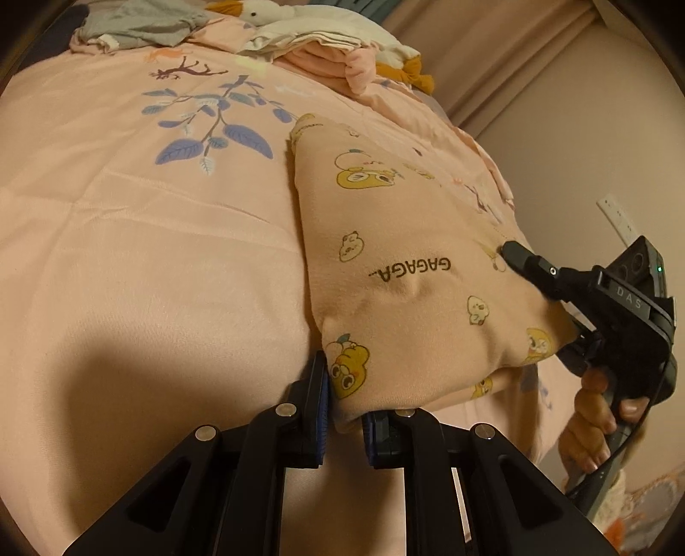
Camera-to-bed at (x=128, y=265) range?

The bed at (x=128, y=265) appears at a camera distance of 0.083m.

How do the surface at (x=373, y=435) and the surface at (x=507, y=180) compare, which is closer to the camera?

From the camera's viewpoint, the closer of the surface at (x=373, y=435) and the surface at (x=507, y=180) is the surface at (x=373, y=435).

What's the straight distance from the bed at (x=128, y=265) over to the surface at (x=507, y=180)?

As the crow flies, the bed at (x=128, y=265) to the surface at (x=507, y=180) is 1.548m.

At what distance from the camera does the surface at (x=453, y=314) appear?

The z-distance from the camera to the surface at (x=453, y=314) is 0.109m.

How far does the camera sit from the surface at (x=533, y=211)?

Seen from the camera, the surface at (x=533, y=211) lies at a depth of 0.982m.

Tell me the distance from the viewpoint to the surface at (x=310, y=104).

The surface at (x=310, y=104) is at a depth of 0.299m.

